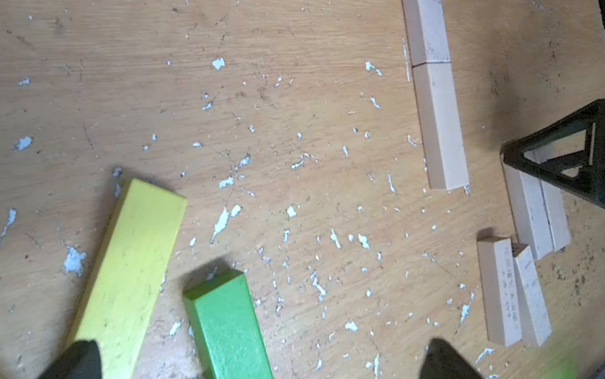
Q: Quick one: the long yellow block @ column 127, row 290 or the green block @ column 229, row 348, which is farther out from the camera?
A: green block
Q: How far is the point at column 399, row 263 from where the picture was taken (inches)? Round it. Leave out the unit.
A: 12
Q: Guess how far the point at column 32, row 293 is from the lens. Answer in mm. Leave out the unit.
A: 163
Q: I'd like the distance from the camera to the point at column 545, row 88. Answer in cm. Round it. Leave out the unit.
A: 45
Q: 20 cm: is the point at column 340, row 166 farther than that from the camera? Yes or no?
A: Yes.
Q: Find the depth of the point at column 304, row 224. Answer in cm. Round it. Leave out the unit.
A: 25
